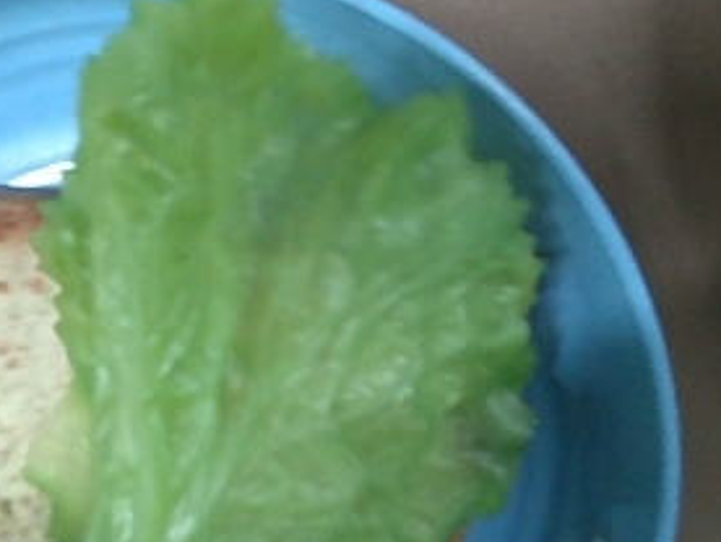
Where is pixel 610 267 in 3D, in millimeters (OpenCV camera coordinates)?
(43, -1, 189)

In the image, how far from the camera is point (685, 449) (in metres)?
0.21

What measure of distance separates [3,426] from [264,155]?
73 mm

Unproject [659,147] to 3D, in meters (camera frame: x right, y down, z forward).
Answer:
(0.055, -0.023, 0.200)

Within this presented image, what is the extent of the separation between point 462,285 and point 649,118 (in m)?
0.07

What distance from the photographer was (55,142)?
0.621 ft

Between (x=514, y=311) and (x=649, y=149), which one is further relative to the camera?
(x=649, y=149)

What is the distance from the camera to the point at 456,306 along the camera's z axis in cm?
15.4

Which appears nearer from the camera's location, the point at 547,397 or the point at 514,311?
the point at 514,311

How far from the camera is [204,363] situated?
13.8cm

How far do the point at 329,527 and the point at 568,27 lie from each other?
0.10 meters

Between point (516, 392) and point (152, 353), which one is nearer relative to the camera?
point (152, 353)

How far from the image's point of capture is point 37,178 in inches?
7.52

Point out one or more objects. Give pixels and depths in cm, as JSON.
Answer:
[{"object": "green lettuce leaf", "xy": [277, 321], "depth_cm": 14.3}]

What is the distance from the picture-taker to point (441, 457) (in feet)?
0.51

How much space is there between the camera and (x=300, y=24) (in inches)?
6.95

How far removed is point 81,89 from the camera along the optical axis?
140mm
